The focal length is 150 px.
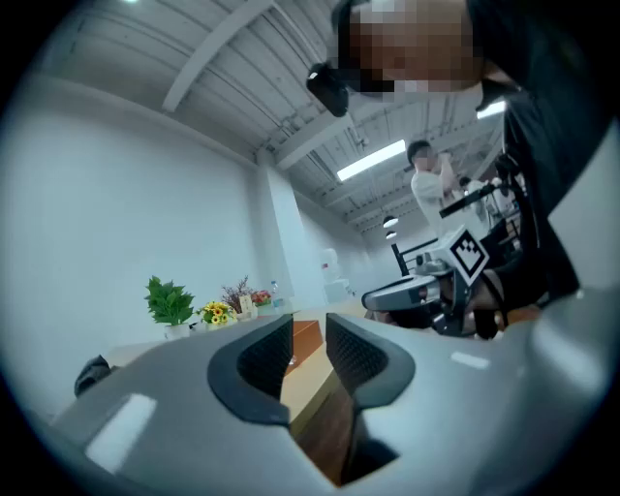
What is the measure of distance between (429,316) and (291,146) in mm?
2540

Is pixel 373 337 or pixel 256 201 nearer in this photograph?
pixel 373 337

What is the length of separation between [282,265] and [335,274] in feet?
2.784

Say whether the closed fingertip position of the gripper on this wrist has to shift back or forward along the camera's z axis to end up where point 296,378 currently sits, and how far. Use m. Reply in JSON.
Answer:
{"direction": "forward", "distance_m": 0.074}

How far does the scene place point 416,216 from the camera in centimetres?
444.3

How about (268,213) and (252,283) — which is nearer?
(252,283)

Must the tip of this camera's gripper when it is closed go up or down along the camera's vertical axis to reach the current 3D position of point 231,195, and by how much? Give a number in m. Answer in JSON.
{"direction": "up", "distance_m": 0.637}

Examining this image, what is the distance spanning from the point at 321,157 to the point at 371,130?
1121 millimetres

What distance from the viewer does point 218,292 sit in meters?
1.055

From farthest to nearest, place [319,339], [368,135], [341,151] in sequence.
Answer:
1. [341,151]
2. [368,135]
3. [319,339]

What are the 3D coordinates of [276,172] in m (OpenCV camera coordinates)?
(-0.504, -1.124, 2.057)

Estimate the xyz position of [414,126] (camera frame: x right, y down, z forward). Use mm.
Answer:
(2202, -2542, 2160)

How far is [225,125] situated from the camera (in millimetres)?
1500

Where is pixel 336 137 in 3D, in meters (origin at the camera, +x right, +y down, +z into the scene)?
(0.493, -2.012, 2.290)

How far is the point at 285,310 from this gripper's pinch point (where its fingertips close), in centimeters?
79.2

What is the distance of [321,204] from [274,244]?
8.254 feet

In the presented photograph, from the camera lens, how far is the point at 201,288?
95.8 cm

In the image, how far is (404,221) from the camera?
15.265 feet

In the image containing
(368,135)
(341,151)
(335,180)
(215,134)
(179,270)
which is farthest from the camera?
(335,180)

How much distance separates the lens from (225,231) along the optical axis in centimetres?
129.7

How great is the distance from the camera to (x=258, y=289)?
54.52 inches

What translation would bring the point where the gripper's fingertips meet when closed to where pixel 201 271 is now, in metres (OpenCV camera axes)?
(-0.864, 0.147, 0.891)

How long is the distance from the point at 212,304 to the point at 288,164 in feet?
7.585

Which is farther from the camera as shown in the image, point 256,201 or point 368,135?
point 368,135

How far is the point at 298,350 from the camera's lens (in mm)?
243

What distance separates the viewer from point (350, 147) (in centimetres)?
259.0

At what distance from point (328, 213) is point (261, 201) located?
265.7cm
